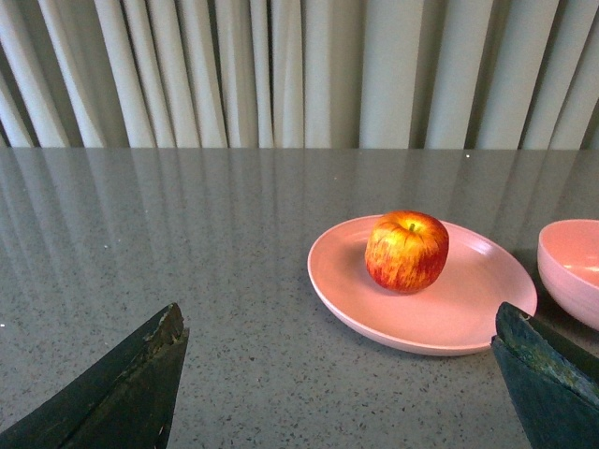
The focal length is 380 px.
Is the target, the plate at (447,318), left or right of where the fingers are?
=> right
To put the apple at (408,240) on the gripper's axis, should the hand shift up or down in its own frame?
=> down
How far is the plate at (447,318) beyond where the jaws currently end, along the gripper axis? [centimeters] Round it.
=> roughly 16 centimeters
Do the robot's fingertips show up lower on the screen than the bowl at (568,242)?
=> yes
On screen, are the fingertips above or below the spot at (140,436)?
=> above
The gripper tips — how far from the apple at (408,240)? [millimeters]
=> roughly 216 millimeters
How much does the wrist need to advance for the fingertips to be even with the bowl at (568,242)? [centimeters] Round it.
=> roughly 23 centimeters
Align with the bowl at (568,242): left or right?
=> right
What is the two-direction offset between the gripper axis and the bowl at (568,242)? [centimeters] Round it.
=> 25 centimeters to the right; 12 centimeters down
